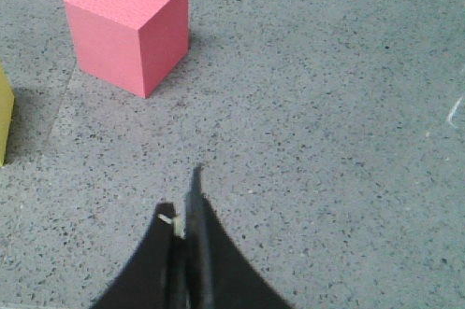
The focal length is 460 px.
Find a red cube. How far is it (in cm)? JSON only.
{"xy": [127, 16], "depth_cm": 28.9}
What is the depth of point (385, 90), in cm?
32.7
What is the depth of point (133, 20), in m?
0.286
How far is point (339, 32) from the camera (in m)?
0.372
